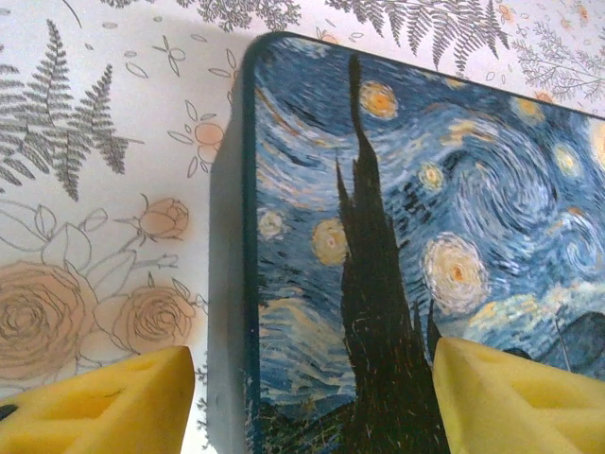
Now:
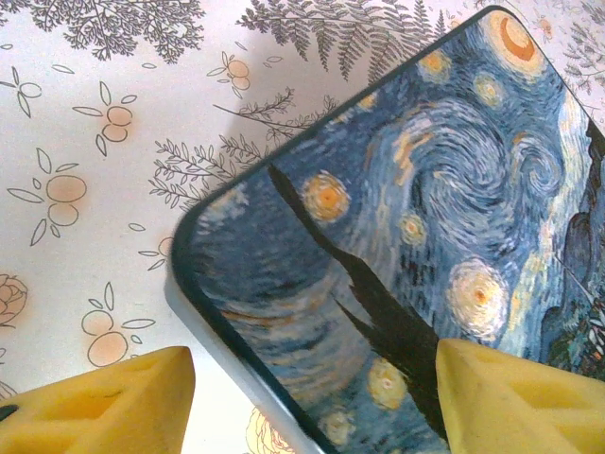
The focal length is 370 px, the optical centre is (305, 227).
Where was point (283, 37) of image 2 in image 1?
[362, 16]
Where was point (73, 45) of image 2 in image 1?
[204, 19]
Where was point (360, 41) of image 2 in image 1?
[424, 21]
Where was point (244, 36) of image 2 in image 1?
[332, 14]
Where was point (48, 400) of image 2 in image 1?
on the gripper
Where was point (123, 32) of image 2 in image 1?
[240, 9]
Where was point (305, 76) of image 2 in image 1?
[382, 50]
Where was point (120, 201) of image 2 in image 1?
hidden
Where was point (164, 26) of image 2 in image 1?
[270, 4]
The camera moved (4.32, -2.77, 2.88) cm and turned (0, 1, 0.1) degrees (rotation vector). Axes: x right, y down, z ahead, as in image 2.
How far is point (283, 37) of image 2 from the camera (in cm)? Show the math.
In image 1: (362, 16)
Lens distortion: small
Corrected for the turn = (362, 16) rotated by (0, -1, -0.1) degrees = (355, 16)
Shift in x = 355 - 283 = 72 px
Pixels from centre = 355 - 305 = 50 px
Depth = (focal length × move right - pixels from centre × move ahead) / shift = (370 × 4.32 - 50 × 2.88) / 72 = (1598.4 - 144) / 72 = 1454.4 / 72 = 20.2 cm
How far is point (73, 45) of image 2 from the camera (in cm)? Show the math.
In image 1: (204, 19)
Lens distortion: small
Corrected for the turn = (204, 19) rotated by (0, -1, -0.1) degrees = (197, 18)
Shift in x = 197 - 73 = 124 px
Pixels from centre = 197 - 305 = -108 px
Depth = (focal length × move right - pixels from centre × move ahead) / shift = (370 × 4.32 - (-108) × 2.88) / 124 = (1598.4 - (-311.04)) / 124 = 1909.44 / 124 = 15.4 cm
